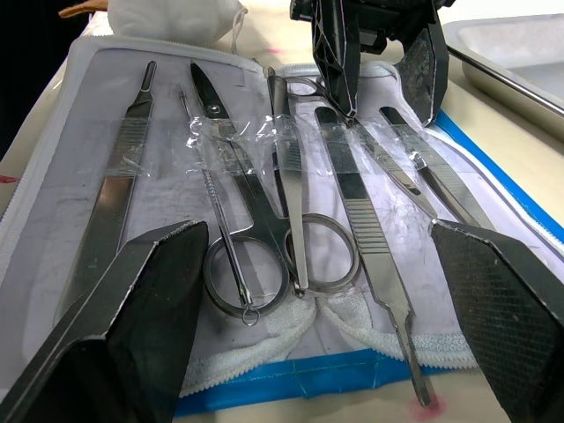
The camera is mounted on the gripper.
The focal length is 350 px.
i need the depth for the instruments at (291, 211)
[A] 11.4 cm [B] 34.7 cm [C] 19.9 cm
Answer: [A] 11.4 cm
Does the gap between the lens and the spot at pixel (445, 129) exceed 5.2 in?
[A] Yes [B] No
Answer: [A] Yes
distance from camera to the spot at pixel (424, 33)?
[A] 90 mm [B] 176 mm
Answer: [B] 176 mm
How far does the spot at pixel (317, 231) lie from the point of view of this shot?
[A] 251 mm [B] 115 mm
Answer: [B] 115 mm
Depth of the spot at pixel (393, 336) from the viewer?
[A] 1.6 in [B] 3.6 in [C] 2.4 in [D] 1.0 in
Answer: [B] 3.6 in
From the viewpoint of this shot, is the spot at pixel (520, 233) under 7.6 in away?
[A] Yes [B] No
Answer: [A] Yes
